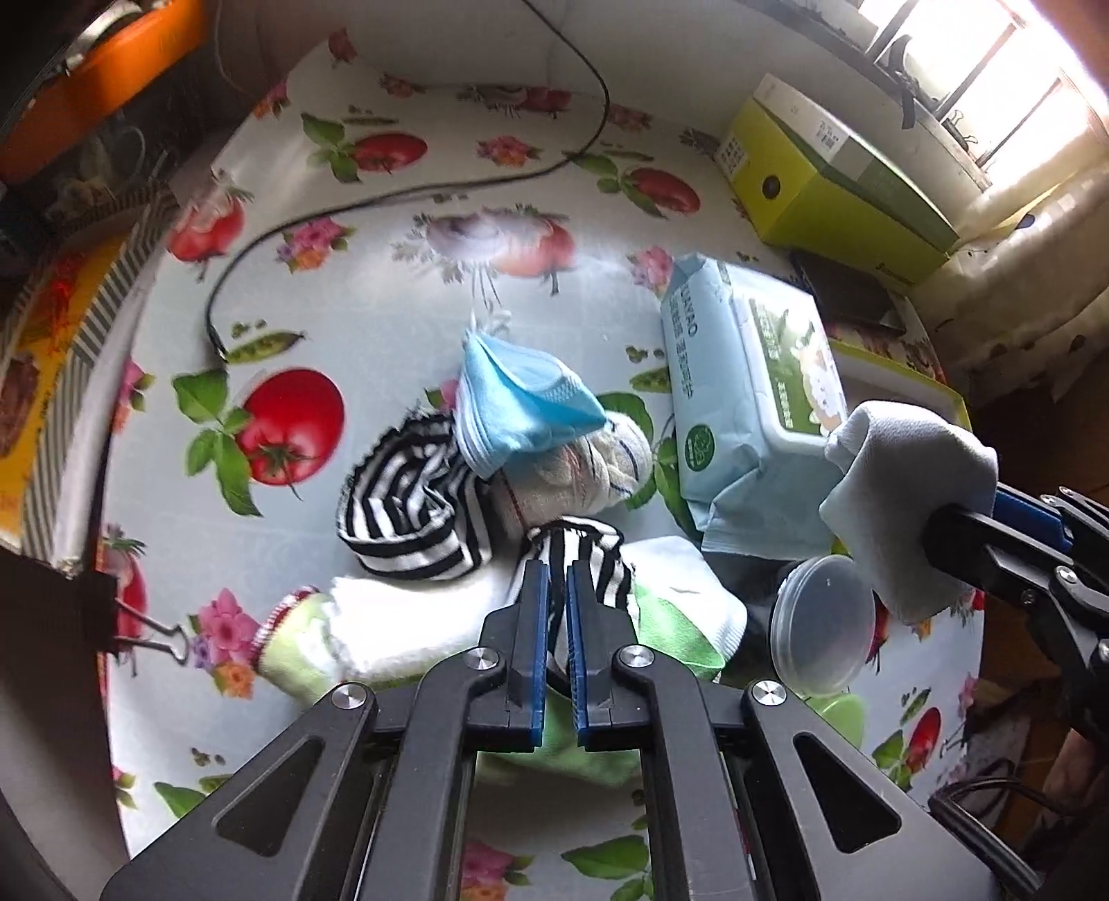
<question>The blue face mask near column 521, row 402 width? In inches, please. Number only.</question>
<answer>1.9</answer>
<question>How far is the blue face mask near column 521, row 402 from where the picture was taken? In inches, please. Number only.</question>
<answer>6.4</answer>
